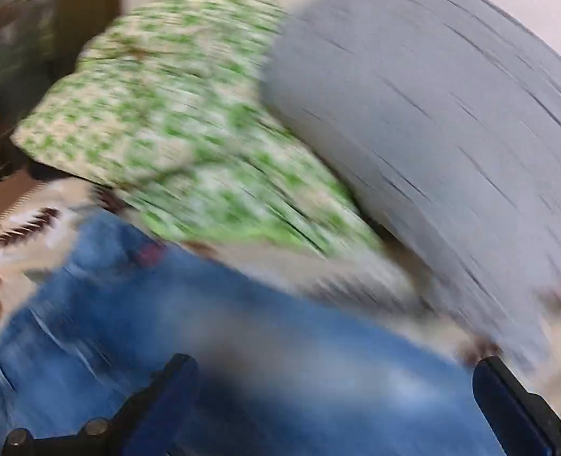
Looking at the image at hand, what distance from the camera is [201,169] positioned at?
0.43m

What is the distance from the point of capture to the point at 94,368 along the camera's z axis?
0.868 ft

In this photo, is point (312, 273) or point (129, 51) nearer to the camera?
point (312, 273)

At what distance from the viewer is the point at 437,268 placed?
330mm

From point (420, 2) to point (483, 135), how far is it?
222 millimetres

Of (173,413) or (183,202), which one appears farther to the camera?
(183,202)

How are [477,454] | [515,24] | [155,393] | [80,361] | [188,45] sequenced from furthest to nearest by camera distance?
[188,45] → [515,24] → [80,361] → [477,454] → [155,393]

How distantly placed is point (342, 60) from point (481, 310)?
1.152 feet

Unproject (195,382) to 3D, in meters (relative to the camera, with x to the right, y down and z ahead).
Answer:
(-0.030, 0.050, 0.099)

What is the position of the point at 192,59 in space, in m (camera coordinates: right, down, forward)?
(-0.147, -0.265, 0.463)

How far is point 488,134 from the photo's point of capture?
302 millimetres

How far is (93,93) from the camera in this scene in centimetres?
46.5

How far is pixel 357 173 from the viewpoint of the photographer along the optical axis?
1.226ft

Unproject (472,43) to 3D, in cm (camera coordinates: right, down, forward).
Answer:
(22.7, -24.2, 31.8)

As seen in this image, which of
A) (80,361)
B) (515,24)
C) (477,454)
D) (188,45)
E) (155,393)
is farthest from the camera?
(188,45)

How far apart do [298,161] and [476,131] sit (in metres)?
0.23

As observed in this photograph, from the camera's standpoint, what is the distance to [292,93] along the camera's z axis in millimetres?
419

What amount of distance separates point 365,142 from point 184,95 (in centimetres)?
25.8

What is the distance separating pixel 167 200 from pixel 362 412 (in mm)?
356

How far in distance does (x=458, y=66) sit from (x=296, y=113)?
8.53 inches

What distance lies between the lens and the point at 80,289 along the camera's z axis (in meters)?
0.32

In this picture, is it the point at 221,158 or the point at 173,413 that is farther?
the point at 221,158

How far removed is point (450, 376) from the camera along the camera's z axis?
0.915 feet
